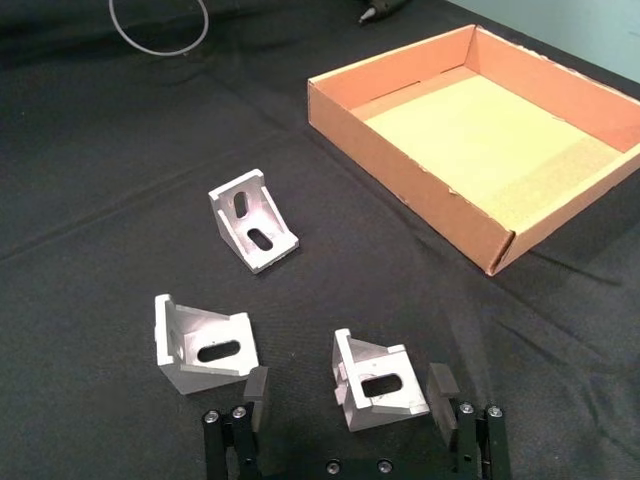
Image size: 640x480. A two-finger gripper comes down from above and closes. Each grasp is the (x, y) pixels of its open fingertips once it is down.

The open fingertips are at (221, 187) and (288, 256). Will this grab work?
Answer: Yes

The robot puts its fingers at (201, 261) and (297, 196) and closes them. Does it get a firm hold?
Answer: Yes

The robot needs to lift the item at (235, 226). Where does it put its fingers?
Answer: [[216, 253], [290, 207]]

